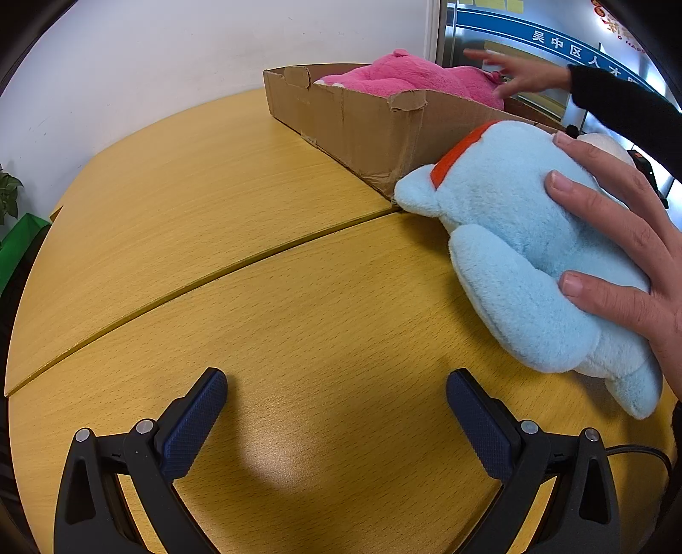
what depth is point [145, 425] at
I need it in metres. 0.061
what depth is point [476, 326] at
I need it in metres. 0.139
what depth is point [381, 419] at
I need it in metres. 0.113
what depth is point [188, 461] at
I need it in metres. 0.064
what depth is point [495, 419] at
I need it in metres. 0.067
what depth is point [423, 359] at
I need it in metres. 0.129
